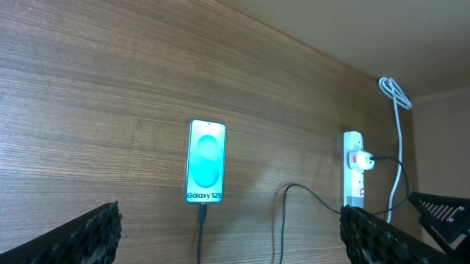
### Estimate the left/right move needed to align the gripper with the phone @ [206, 146]. I need it in millimeters.
52 millimeters left

### Quick check: fingertips to the phone @ [206, 146], along the approach axis, how far in millimeters?
~308 millimeters

